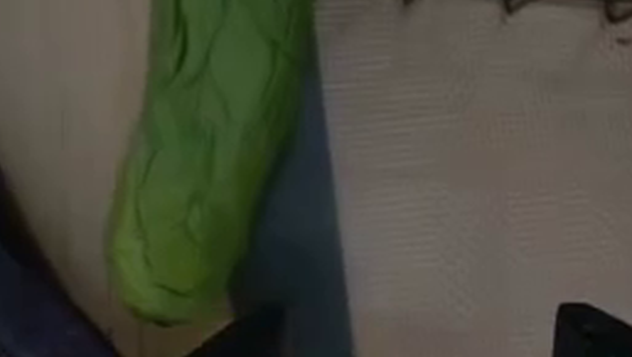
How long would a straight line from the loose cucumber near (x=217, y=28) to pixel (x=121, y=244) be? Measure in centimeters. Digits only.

4.6

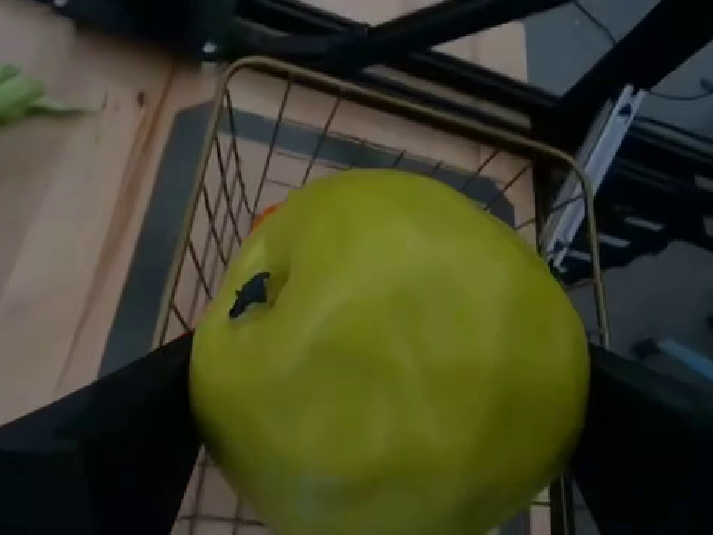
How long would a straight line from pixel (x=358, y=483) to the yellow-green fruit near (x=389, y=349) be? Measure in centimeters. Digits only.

2.1

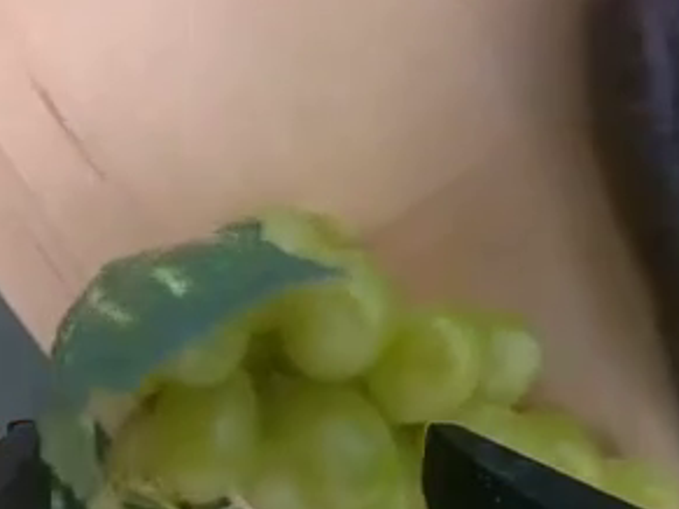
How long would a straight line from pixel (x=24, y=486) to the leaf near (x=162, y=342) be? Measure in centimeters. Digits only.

2.4

